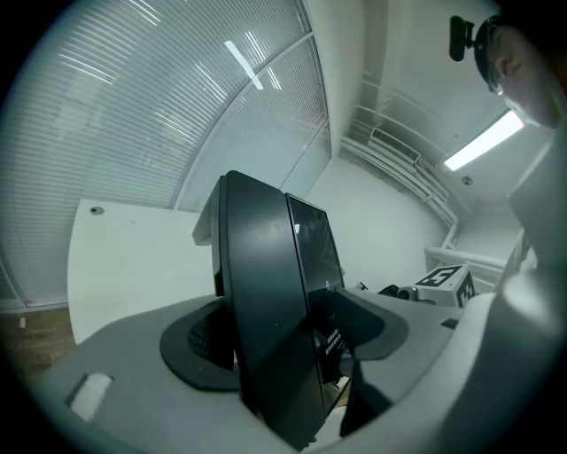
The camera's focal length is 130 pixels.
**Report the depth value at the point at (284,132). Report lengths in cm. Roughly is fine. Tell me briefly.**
Looking through the camera, the point at (284,132) is about 112cm away.

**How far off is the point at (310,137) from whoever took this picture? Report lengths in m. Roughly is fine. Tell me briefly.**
The point at (310,137) has a depth from the camera of 1.49m.

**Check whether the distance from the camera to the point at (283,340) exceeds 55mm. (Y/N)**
Y

